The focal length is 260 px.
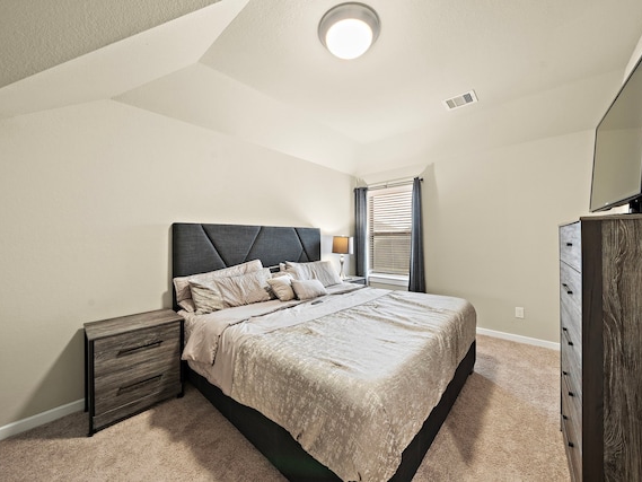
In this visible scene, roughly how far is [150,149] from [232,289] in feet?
4.95

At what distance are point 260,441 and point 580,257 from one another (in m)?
1.86

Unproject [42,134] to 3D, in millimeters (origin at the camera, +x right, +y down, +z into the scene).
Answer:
(-2017, -771, 1983)

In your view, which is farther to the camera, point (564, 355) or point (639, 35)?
point (639, 35)

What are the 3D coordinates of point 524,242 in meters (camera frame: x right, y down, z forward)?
(2.47, 0.01, 3.07)

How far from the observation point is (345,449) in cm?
107

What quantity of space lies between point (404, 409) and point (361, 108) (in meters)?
2.93

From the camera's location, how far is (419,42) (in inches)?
76.6

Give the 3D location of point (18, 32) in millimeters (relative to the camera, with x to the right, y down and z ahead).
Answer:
(-1216, -843, 1106)

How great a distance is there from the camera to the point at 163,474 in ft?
4.90

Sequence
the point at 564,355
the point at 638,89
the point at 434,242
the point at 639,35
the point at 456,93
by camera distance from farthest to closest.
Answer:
the point at 434,242
the point at 456,93
the point at 639,35
the point at 564,355
the point at 638,89

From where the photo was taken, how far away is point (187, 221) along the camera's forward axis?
274 cm

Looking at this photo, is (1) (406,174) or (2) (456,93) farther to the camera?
(1) (406,174)

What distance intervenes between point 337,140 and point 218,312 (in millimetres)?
2803

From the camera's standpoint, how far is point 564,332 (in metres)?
1.40

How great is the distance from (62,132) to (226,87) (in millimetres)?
1316

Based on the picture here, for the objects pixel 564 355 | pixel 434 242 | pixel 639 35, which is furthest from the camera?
pixel 434 242

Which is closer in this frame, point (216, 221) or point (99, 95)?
point (99, 95)

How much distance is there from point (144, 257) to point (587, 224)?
119 inches

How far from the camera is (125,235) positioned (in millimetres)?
2349

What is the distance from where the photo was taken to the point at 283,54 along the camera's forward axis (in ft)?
6.96

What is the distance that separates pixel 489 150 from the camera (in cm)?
329

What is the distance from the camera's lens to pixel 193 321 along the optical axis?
2198mm
